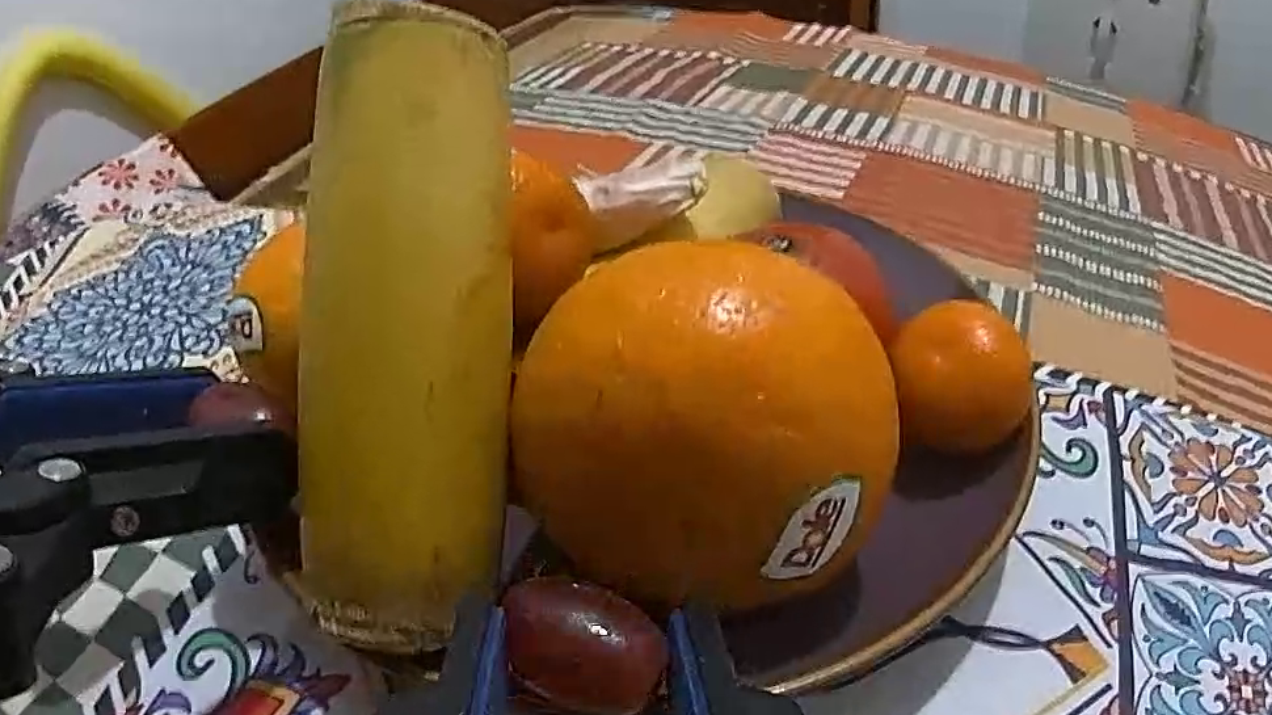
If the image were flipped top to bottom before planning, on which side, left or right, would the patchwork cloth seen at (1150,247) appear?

right

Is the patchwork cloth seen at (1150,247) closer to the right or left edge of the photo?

right

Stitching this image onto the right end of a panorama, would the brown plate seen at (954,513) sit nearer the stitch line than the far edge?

no

